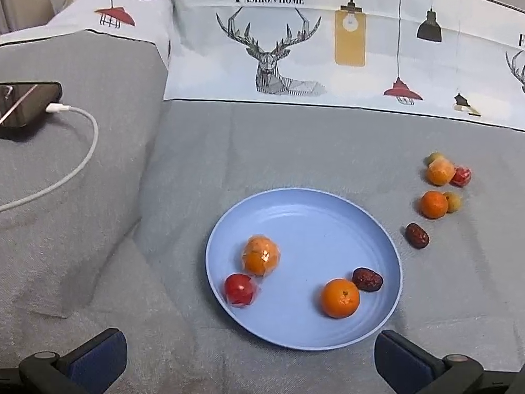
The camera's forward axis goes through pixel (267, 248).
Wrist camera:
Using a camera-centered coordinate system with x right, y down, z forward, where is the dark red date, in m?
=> 0.114, 0.039, 0.373
